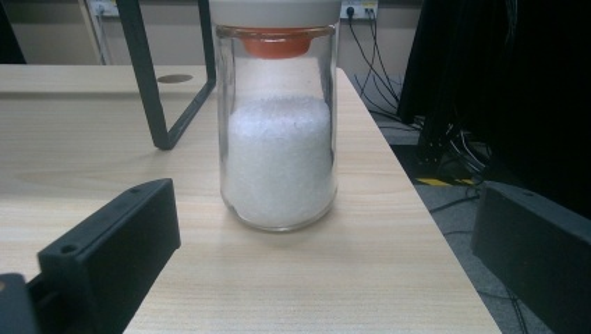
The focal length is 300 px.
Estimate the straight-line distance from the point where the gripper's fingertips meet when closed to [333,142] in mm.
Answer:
55

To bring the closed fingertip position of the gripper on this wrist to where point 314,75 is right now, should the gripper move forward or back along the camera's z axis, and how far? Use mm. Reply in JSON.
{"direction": "forward", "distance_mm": 24}

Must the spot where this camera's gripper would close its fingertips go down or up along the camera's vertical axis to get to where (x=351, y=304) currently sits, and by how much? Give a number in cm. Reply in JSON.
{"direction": "down", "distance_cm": 5.3}

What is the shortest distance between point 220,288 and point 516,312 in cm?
89.4

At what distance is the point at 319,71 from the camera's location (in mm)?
138

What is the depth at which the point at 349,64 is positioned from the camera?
1.46 meters

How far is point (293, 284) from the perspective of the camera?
0.14m

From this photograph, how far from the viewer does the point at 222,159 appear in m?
0.16

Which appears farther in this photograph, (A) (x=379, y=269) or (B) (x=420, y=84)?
(B) (x=420, y=84)

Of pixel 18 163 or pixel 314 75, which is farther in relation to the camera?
pixel 18 163

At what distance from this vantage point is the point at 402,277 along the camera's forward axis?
14.3cm

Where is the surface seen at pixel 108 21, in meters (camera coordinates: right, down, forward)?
(-0.812, -0.634, 1.308)

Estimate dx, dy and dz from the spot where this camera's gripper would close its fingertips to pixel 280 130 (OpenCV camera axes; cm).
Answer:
(-1.5, -2.4, 2.9)

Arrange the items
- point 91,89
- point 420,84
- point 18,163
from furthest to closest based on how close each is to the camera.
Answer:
1. point 420,84
2. point 91,89
3. point 18,163

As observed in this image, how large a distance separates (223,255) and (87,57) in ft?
5.37

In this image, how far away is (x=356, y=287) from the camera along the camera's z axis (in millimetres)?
138

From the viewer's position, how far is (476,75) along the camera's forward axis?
3.863 feet

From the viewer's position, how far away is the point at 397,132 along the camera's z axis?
1.64m

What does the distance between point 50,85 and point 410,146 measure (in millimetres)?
1449

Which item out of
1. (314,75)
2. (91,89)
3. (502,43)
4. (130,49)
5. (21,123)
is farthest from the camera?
(502,43)

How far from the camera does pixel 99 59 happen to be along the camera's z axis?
1393 millimetres

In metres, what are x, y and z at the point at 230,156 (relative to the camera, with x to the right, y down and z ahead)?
(-0.033, -0.005, 0.154)

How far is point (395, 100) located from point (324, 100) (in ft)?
5.08

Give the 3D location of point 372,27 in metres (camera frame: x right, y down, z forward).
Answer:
(0.349, -0.629, 1.355)

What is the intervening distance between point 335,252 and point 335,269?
0.01 metres

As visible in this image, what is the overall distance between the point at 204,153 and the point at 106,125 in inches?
5.13
